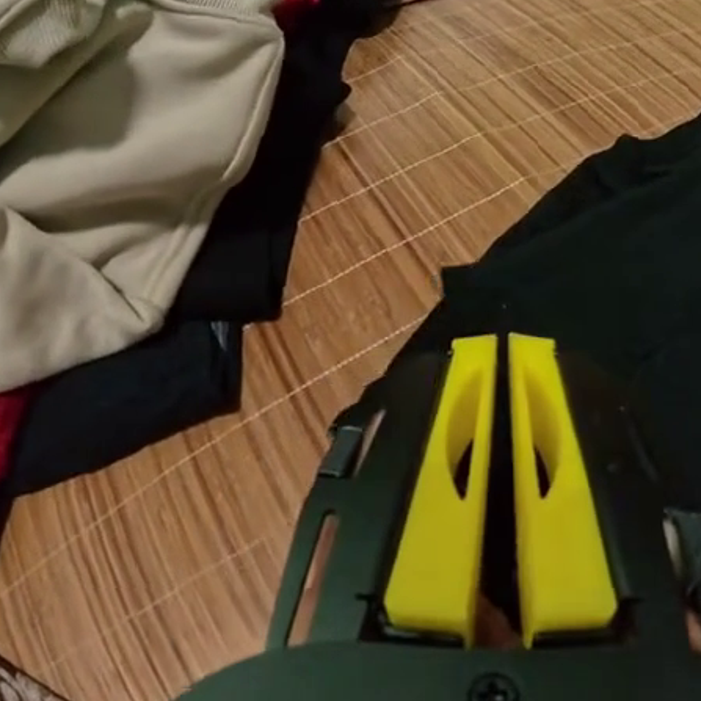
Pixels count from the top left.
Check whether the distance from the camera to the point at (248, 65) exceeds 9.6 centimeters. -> yes
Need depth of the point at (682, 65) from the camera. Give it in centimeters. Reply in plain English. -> The image puts the point at (682, 65) at a depth of 31.4 centimeters.
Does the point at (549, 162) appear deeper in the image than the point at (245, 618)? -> yes
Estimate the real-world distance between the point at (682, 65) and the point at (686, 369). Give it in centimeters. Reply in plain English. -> The segment joining the point at (682, 65) and the point at (686, 369) has a length of 37.6 centimeters.
